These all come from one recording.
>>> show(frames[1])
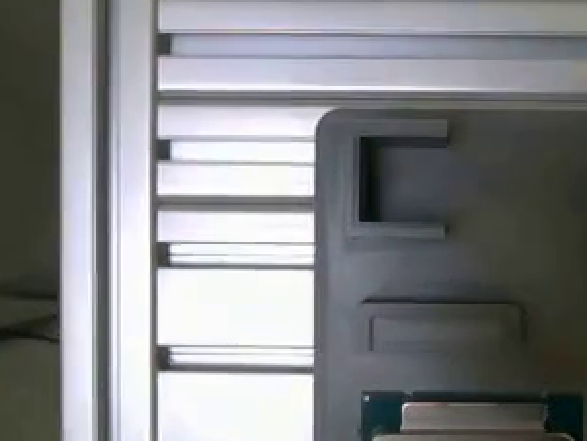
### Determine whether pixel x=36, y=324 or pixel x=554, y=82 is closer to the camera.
Pixel x=554, y=82

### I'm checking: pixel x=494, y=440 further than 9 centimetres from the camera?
Yep

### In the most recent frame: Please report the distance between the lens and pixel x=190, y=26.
30.1 centimetres

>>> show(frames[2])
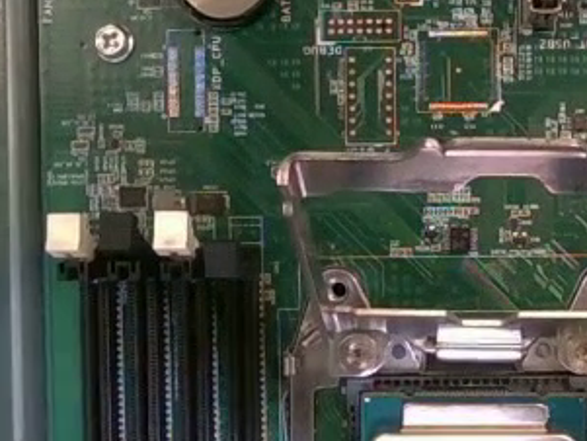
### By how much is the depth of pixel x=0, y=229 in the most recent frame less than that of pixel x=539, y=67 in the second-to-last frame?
11.5 centimetres

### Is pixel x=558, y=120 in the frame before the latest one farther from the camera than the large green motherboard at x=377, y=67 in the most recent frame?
Yep

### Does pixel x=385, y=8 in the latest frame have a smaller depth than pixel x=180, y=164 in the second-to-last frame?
Yep

